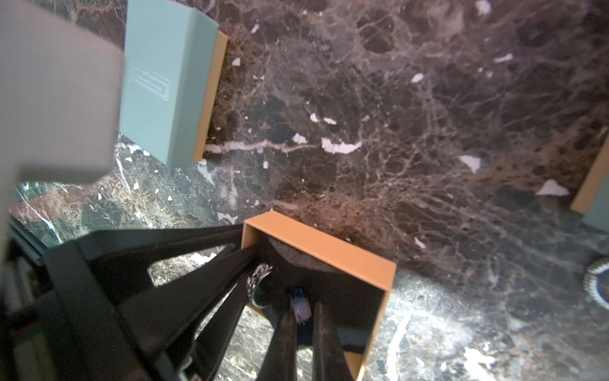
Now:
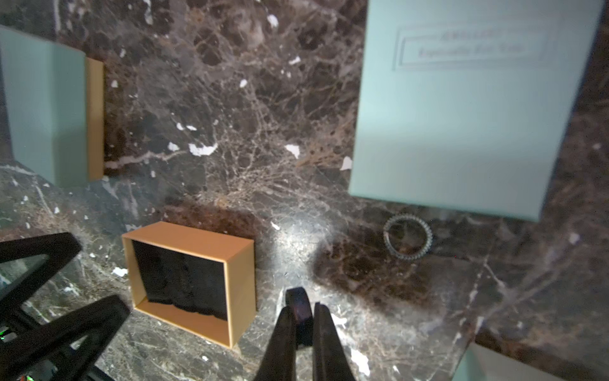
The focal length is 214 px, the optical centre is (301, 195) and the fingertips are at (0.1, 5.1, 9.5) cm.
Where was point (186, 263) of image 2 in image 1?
[312, 273]
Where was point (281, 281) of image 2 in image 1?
[412, 304]
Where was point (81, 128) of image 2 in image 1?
[199, 106]
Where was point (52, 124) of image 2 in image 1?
[178, 99]
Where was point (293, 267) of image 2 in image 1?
[434, 291]
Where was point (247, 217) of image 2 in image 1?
[383, 228]
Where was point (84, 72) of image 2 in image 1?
[214, 45]
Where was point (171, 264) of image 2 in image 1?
[288, 266]
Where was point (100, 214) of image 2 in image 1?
[188, 197]
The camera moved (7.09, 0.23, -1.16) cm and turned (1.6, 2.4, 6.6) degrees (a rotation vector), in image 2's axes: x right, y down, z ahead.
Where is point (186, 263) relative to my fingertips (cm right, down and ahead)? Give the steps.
Same point in image 1: (312, 273)
Lens distortion: small
With the camera's turn undone = (312, 273) rotated by (-1.6, -2.4, -6.6) degrees = (312, 278)
Parallax in x = 312 − 186 = 126 px
Pixels from centre = 312 − 301 = 11 px
Depth = (focal length × move right − pixels from centre × move ahead) ÷ parallax = (214 × 7.09 − 11 × (-1.16)) ÷ 126 = (1517.26 − (-12.76)) ÷ 126 = 1530.02 ÷ 126 = 12.1 cm
Right of the camera ≈ -6.5 cm
Down from the camera ≈ 3.6 cm
From the fingertips = (right, down, depth) − fingertips = (-6.5, 3.6, 12.1) − (0.1, 5.1, 9.5) = (-6.6, -1.5, 2.6) cm
Between the fingers? no
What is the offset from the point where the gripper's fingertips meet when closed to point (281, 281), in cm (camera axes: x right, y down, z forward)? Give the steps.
Same point in image 1: (412, 304)
Lens distortion: small
With the camera's turn undone = (412, 304) rotated by (-1.6, -2.4, -6.6) degrees = (414, 296)
Parallax in x = 414 − 281 = 133 px
Pixels from centre = 414 − 301 = 113 px
Depth = (focal length × move right − pixels from centre × move ahead) ÷ parallax = (214 × 7.09 − 113 × (-1.16)) ÷ 133 = (1517.26 − (-131.08)) ÷ 133 = 1648.34 ÷ 133 = 12.4 cm
Right of the camera ≈ -1.1 cm
Down from the camera ≈ 4.6 cm
From the fingertips = (right, down, depth) − fingertips = (-1.1, 4.6, 12.4) − (0.1, 5.1, 9.5) = (-1.2, -0.5, 2.9) cm
Between the fingers? no
